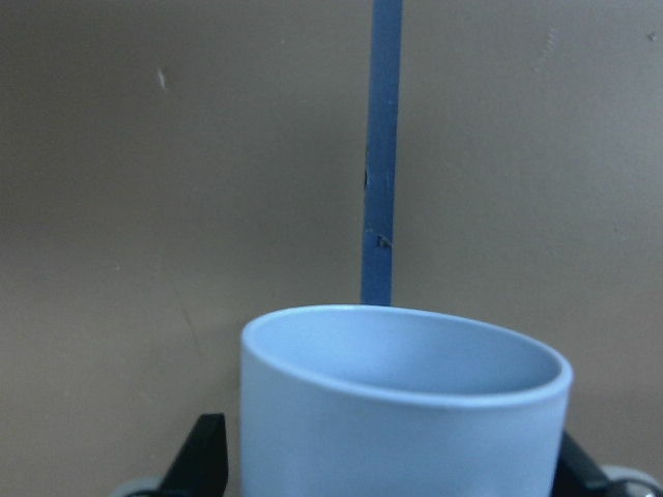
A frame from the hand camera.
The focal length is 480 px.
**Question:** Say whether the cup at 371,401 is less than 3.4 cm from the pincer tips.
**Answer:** No.

